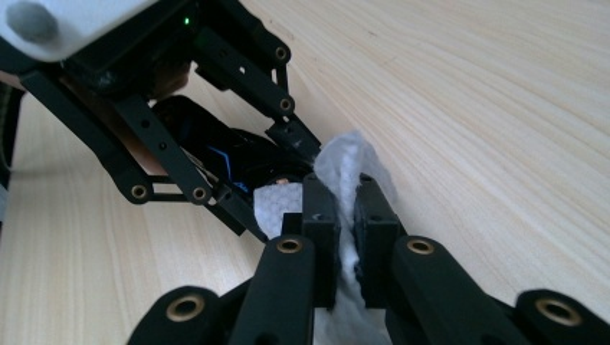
[request] Depth reading at the wipe at <346, 163>? Answer in cm.
[reply] 9.2 cm
[request] The spot at pixel <489, 212> is how far from the camera? Answer in cm.
[reply] 16.4 cm
[request] Along the viewing direction, how far away is the spot at pixel <29, 316>? Answer in cm.
[reply] 18.7 cm
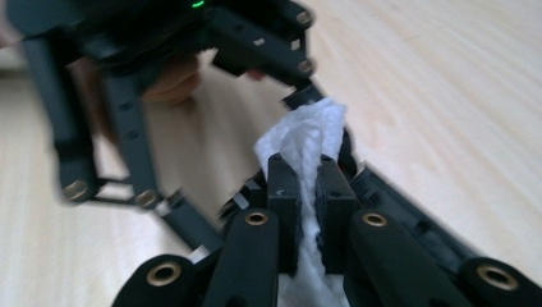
[request] Depth reading at the white wipe at <304, 150>? Answer in cm.
[reply] 8.9 cm
[request] The spot at pixel <95, 22> is how far from the camera? Answer in cm.
[reply] 9.3 cm
[request] Along the viewing direction, how far away is the spot at pixel <97, 114>? Answer in cm.
[reply] 11.7 cm
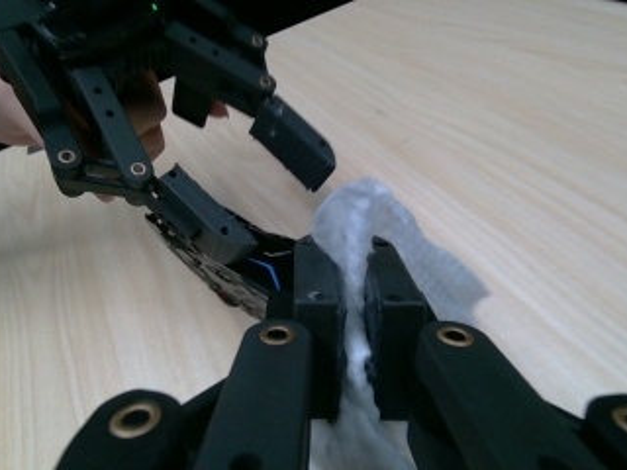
[request] Depth reading at the wet wipe at <353, 218>? Answer in cm.
[reply] 9.3 cm
[request] The spot at pixel <49, 380> is how far from the camera? Answer in cm.
[reply] 21.8 cm
[request] Along the viewing direction, how far away is the spot at pixel <12, 34>? Answer in cm.
[reply] 14.1 cm
